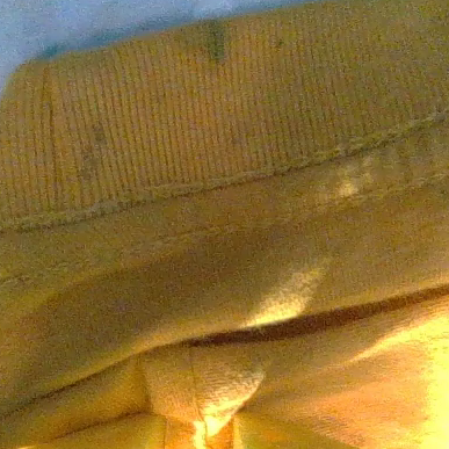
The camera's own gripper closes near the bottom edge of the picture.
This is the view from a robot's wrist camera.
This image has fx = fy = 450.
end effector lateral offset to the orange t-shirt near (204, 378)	0.002 m to the right
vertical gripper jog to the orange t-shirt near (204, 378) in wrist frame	0.017 m up
